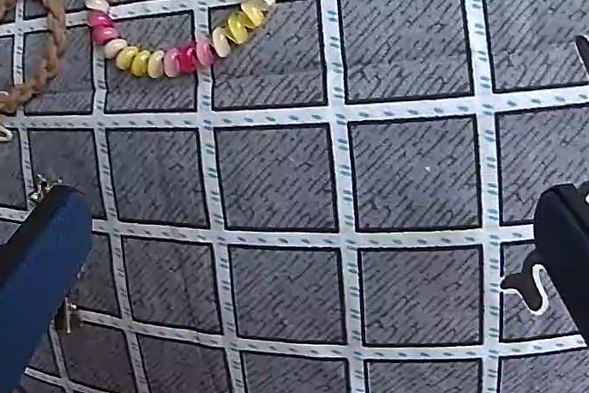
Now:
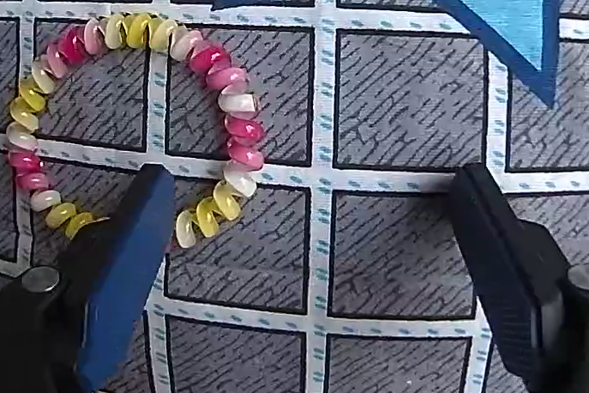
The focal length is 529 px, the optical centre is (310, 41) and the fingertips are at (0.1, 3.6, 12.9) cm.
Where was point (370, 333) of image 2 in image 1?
[384, 116]
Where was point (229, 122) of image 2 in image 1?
out of view
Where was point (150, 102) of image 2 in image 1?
out of view
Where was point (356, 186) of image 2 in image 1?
out of view
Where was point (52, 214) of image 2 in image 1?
[120, 56]
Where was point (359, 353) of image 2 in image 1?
[378, 139]
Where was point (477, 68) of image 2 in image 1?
out of view
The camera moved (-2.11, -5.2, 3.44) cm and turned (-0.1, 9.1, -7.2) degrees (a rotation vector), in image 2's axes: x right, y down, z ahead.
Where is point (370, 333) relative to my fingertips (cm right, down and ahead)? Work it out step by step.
In image 1: (384, 116)
Lens distortion: too large to triangulate
Depth ≈ 12.1 cm
Right of the camera ≈ 1.6 cm
Down from the camera ≈ 7.5 cm
From the fingertips = (right, down, depth) − fingertips = (1.6, 7.5, 12.1) − (0.1, 3.6, 12.9) = (1.5, 3.9, -0.8) cm
Would closing now pinch that exact spot? no
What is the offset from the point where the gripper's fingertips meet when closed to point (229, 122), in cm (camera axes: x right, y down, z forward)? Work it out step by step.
In image 1: out of view, so can't triangulate
Depth ≈ 12.4 cm
Right of the camera = (x − centre x) × depth / focal length = (229 − 310) × 12.4 / 529 = -1.9 cm
Down from the camera = (y − centre y) × depth / focal length = (122 − 41) × 12.4 / 529 = 1.9 cm
From the fingertips = (right, down, depth) − fingertips = (-1.9, 1.9, 12.4) − (0.1, 3.6, 12.9) = (-2.0, -1.7, -0.5) cm
Would closing now pinch that exact spot? maybe
